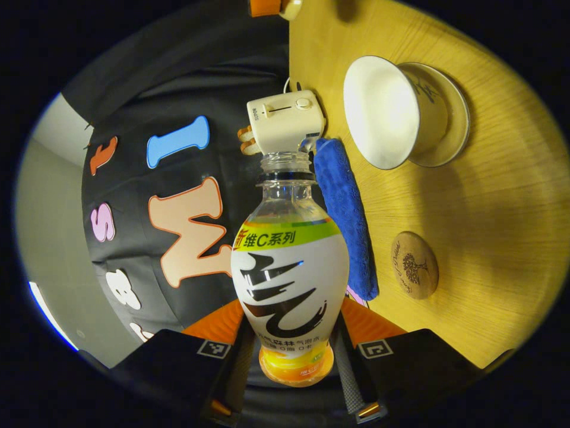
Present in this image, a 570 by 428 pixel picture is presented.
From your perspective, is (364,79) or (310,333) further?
(364,79)

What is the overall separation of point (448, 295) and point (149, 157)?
1.024 metres

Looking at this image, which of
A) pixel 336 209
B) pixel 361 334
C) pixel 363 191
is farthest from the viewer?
pixel 336 209

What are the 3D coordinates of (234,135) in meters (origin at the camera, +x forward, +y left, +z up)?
(0.669, 0.202, 0.348)

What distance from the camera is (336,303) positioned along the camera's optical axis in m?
0.088

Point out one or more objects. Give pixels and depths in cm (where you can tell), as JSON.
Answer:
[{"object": "teacup", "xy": [390, 113]}, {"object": "folded blue towel", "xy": [345, 220], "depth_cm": 39.2}, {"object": "round cork coaster", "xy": [414, 265], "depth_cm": 20.7}, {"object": "cream toaster", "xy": [284, 122], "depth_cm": 40.1}, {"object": "uncapped water bottle", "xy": [289, 279]}, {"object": "wooden table", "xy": [497, 202]}]

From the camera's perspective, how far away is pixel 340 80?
0.249 meters

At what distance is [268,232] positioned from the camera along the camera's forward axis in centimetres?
8.8

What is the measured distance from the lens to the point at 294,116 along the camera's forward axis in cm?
39.5

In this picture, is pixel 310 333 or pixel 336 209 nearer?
pixel 310 333

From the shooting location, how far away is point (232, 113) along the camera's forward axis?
0.660 m

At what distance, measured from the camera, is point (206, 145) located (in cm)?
66.6

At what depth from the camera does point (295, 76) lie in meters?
0.499

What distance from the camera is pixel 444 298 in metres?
0.144

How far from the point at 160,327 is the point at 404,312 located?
1.118 metres

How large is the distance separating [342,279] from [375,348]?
45 mm

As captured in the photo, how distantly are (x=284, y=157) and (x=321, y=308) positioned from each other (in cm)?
9.0

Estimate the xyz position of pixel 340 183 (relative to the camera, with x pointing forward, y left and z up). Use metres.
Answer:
(0.379, -0.115, 0.073)
